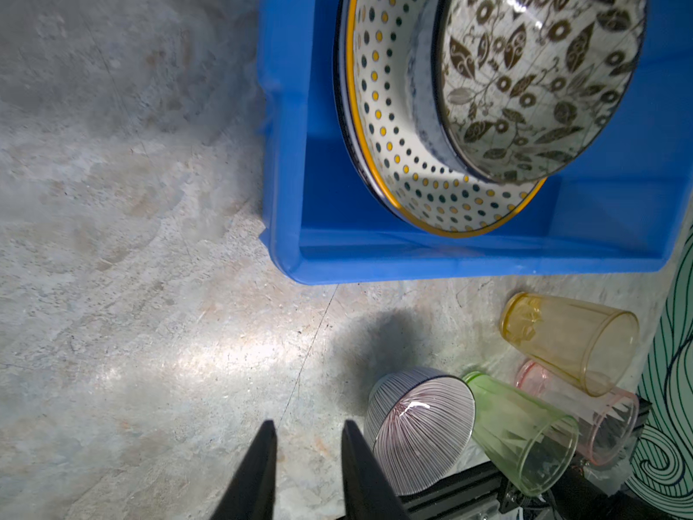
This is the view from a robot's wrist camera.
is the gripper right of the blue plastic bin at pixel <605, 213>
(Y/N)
N
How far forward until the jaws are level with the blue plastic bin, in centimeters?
Estimated 21.7 centimeters.
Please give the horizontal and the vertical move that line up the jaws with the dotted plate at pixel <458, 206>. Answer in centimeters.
11.9 centimeters right and 2.5 centimeters up to line up with the dotted plate at pixel <458, 206>.
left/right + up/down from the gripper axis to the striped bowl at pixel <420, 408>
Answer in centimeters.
To line the gripper up with the striped bowl at pixel <420, 408> in its own frame, it should move 11.7 centimeters right and 16.9 centimeters down.
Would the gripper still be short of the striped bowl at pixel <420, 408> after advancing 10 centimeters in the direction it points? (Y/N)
Y
